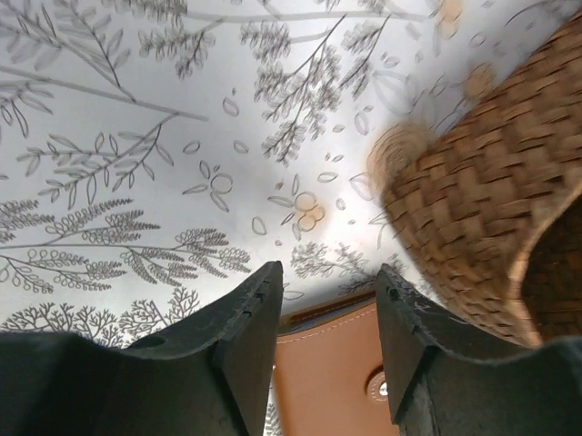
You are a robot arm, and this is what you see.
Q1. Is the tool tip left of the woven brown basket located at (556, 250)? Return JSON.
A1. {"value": true}

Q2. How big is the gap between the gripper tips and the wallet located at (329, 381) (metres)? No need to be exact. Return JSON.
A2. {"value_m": 0.07}

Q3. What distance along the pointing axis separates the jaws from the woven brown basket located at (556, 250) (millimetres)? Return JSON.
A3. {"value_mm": 55}

